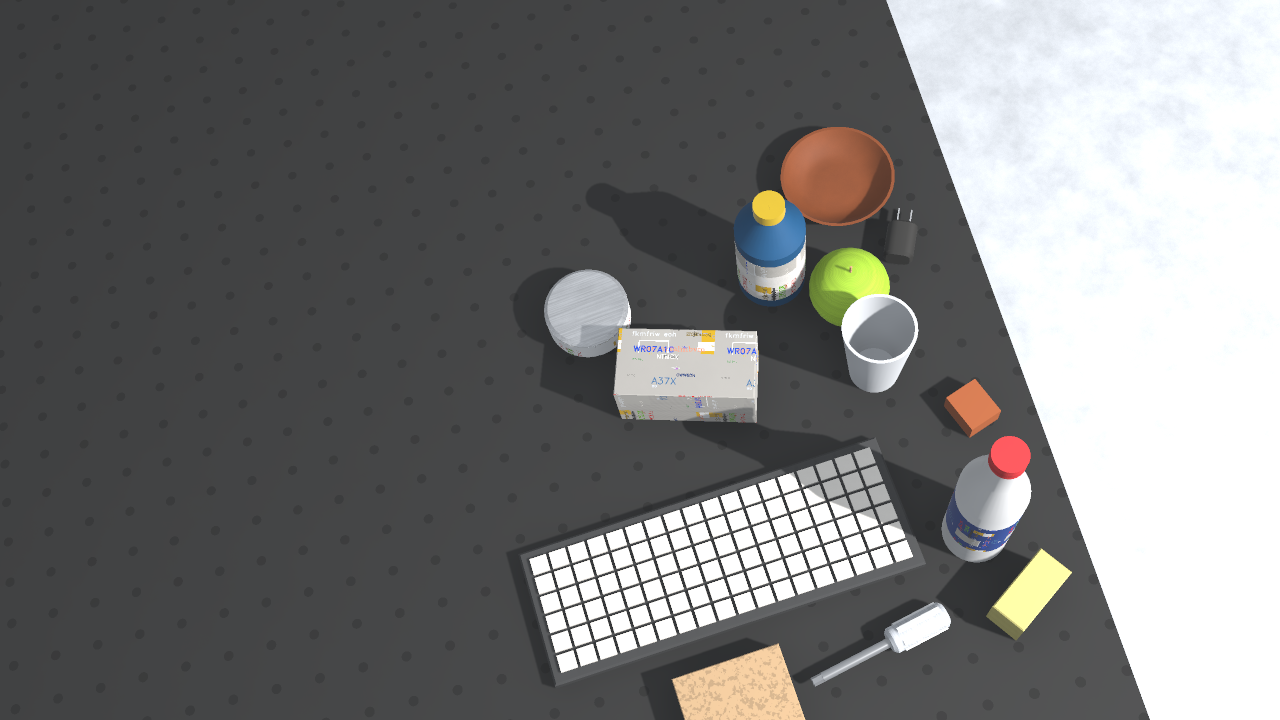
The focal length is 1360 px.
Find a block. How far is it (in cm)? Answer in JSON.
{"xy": [1028, 594], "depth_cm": 119.0}
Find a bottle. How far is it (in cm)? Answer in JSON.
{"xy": [988, 501], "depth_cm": 110.6}
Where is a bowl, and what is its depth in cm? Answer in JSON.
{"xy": [837, 176], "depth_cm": 141.1}
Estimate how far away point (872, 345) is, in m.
1.33
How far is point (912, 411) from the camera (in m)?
1.31
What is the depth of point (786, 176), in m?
1.40
